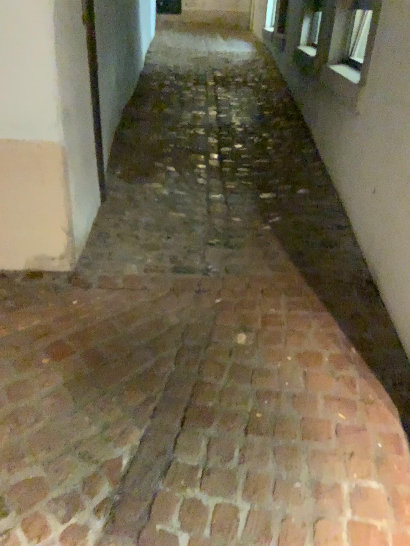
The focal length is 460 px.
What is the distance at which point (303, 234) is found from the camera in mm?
2477

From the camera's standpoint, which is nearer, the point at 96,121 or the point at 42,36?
the point at 42,36

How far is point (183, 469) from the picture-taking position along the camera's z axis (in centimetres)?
132

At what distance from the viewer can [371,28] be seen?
7.77 ft

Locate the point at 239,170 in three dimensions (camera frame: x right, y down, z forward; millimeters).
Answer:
(245, -675, 3191)

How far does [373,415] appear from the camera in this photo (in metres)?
1.48

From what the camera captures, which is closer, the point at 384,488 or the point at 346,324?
the point at 384,488

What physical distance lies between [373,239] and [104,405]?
1.43 meters

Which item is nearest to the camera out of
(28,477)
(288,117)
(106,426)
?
(28,477)

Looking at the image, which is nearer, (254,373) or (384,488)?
(384,488)

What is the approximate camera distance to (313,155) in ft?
11.3

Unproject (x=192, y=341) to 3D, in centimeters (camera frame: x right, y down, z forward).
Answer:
(-5, 29, 177)

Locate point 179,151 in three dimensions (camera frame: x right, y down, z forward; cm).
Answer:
(-19, -87, 345)

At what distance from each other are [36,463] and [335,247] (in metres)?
1.70

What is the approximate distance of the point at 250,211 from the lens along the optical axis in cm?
270

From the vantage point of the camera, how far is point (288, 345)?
1.76 metres

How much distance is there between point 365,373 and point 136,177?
1962 millimetres

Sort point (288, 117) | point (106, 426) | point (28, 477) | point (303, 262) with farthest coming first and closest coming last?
point (288, 117) > point (303, 262) > point (106, 426) > point (28, 477)

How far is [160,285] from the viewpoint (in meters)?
2.05

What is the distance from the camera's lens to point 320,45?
12.0ft

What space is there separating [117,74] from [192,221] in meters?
1.73

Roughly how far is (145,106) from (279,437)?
3.72m

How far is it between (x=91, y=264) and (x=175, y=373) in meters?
0.75
